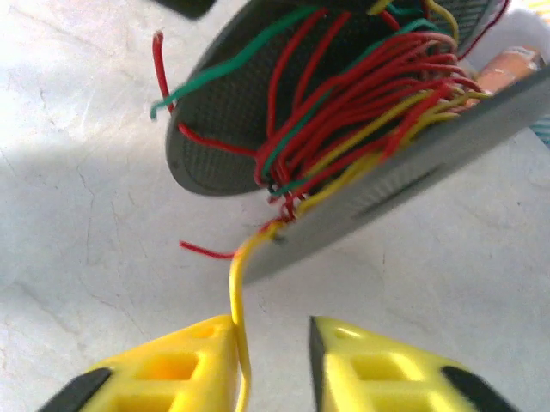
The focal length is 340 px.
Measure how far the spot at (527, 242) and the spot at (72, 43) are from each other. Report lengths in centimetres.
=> 51.2 centimetres
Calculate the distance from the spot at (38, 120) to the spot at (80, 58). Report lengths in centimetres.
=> 8.9 centimetres
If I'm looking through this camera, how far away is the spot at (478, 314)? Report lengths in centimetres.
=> 28.2 centimetres
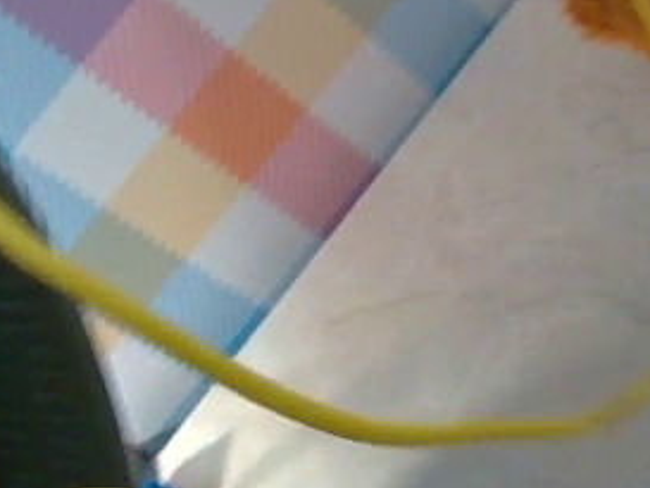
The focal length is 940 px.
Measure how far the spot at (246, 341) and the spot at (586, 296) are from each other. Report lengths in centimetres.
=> 44.3 centimetres
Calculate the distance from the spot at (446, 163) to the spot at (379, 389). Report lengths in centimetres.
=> 20.4 centimetres
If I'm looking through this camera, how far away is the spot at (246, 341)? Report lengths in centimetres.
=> 92.0 centimetres
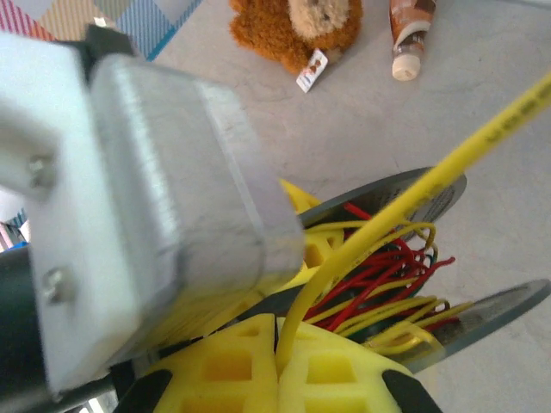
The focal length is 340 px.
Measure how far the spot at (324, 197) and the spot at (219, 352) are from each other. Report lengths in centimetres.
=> 36.5 centimetres
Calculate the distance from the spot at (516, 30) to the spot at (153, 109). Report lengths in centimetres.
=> 51.4 centimetres
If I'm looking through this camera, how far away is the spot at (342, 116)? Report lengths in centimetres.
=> 45.5 centimetres
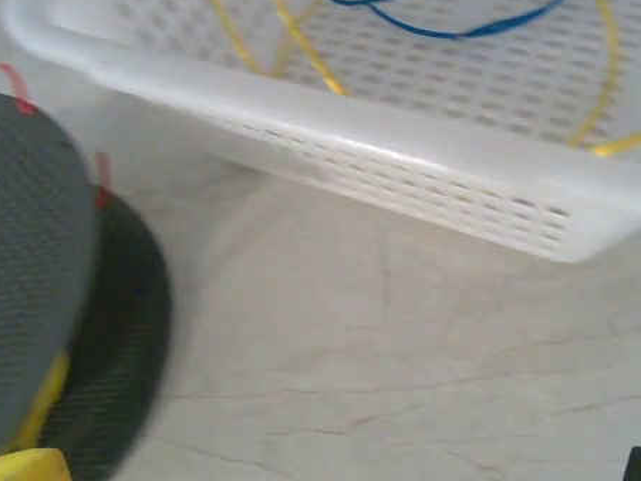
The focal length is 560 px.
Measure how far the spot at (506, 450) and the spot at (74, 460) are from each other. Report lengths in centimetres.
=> 16.7 centimetres
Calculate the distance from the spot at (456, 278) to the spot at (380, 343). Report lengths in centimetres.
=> 4.3 centimetres
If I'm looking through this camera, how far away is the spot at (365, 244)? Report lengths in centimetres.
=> 24.9 centimetres
